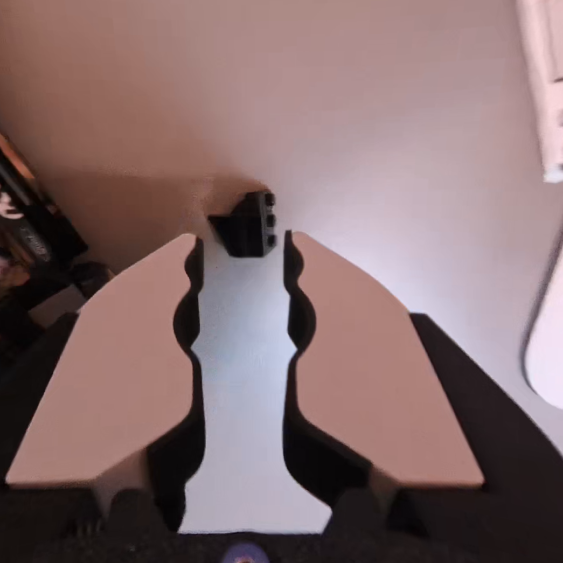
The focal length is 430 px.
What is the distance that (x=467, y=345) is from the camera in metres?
0.210

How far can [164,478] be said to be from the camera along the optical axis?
0.232ft

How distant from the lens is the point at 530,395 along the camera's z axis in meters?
0.225

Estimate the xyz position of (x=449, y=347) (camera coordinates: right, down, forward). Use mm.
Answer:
(32, 13, 89)

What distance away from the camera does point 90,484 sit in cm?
6.1

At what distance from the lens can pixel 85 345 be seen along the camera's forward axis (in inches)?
3.29

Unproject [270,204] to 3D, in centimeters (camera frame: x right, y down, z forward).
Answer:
(-0.5, -3.0, 16.9)

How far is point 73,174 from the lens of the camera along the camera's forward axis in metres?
0.154

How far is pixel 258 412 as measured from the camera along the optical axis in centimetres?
19.8

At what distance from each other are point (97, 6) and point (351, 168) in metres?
0.109

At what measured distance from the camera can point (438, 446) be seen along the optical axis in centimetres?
7.0

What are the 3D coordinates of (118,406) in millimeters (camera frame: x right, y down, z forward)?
(-28, 21, 72)

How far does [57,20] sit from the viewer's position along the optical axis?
5.48 inches
